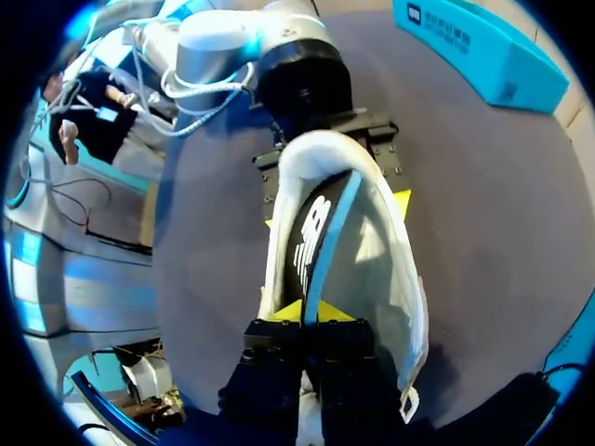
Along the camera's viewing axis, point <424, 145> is 0.186 meters out.
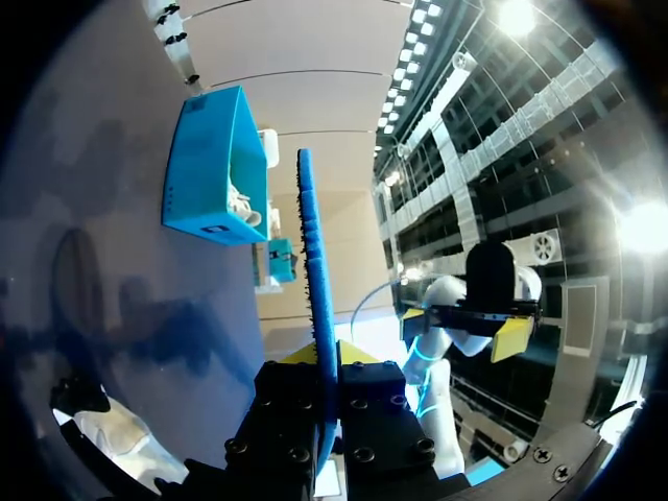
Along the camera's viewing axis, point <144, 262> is 0.255 meters out.
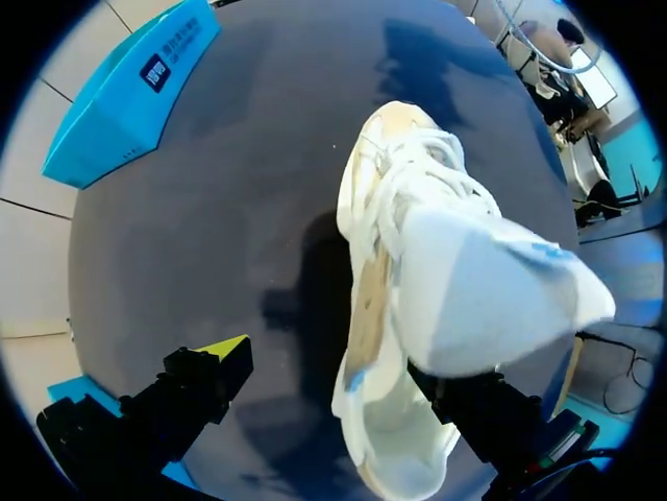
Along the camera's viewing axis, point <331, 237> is 0.191 meters out.
